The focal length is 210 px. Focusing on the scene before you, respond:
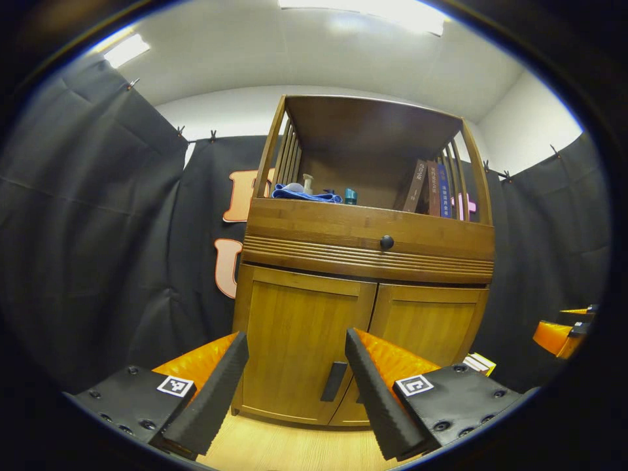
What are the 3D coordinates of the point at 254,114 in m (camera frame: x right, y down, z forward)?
(-0.386, -0.950, 1.167)

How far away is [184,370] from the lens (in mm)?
70

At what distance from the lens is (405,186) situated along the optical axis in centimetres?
66.4

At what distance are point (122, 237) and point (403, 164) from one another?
129.1 cm

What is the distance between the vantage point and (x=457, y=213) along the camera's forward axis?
20.78 inches

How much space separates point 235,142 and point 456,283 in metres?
1.305

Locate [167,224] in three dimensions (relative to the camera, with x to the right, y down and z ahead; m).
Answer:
(-0.768, -0.074, 0.904)

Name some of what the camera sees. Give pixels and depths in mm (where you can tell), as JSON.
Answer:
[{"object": "round black knob", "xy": [386, 243], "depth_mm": 363}, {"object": "wooden shoe cabinet", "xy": [366, 229], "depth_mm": 385}, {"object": "dark vertical handle", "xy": [333, 381], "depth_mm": 335}, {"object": "small box", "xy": [478, 364]}, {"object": "blue cloth", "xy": [303, 193], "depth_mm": 506}]

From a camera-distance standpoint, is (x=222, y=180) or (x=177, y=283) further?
(x=222, y=180)

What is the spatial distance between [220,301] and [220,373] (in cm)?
102.3

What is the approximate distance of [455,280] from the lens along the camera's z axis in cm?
34.5

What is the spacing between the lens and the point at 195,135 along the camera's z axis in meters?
1.124

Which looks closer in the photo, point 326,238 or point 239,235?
point 326,238

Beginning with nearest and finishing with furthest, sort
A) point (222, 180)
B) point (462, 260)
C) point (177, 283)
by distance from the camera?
point (462, 260) → point (177, 283) → point (222, 180)

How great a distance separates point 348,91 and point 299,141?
3.619 ft

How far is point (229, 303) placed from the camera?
3.102 feet

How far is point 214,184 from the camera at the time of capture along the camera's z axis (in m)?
1.032

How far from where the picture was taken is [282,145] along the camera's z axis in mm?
569
